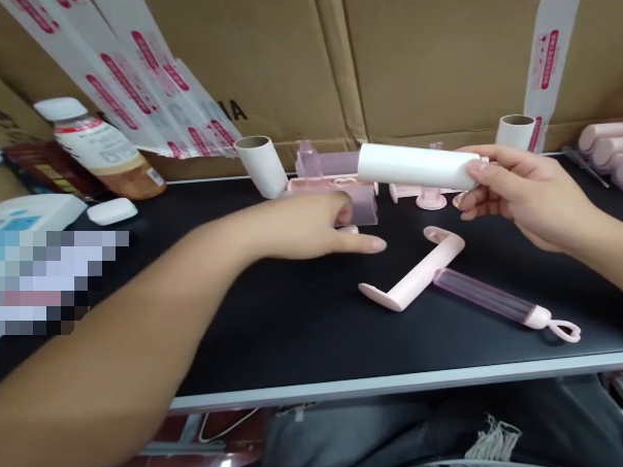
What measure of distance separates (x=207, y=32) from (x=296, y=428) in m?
0.616

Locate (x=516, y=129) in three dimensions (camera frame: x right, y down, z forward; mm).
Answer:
(250, -170, 353)

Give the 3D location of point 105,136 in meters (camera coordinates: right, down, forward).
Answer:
(-0.233, -0.153, 0.461)

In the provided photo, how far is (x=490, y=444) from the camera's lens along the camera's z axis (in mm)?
342

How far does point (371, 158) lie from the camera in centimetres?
26.4

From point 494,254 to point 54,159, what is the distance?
1.920 ft

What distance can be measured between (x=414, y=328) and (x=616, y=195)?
1.144 feet

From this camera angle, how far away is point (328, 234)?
10.76 inches

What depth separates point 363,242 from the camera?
0.295 m

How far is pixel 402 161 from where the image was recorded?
0.847ft

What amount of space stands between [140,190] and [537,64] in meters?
0.563

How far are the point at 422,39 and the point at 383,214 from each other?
267mm

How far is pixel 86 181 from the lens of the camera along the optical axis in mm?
550

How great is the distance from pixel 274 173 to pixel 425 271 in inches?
10.20

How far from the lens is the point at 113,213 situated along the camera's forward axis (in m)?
0.497

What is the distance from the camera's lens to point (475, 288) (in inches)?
10.42

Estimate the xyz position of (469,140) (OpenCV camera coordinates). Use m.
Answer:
(0.227, -0.179, 0.431)

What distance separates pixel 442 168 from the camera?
24.9 centimetres
